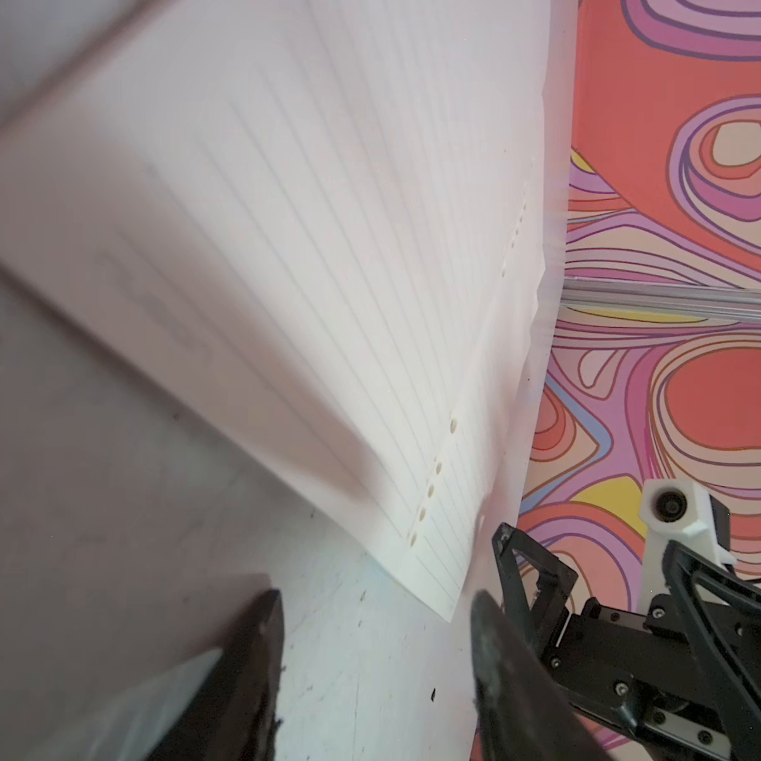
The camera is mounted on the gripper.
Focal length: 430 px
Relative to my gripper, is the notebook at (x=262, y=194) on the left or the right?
left
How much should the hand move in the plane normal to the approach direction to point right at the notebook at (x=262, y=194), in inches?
left by 0.7, up by 3.2
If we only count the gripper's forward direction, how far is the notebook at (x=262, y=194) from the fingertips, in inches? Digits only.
0.3
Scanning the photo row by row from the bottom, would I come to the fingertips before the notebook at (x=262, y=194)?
yes
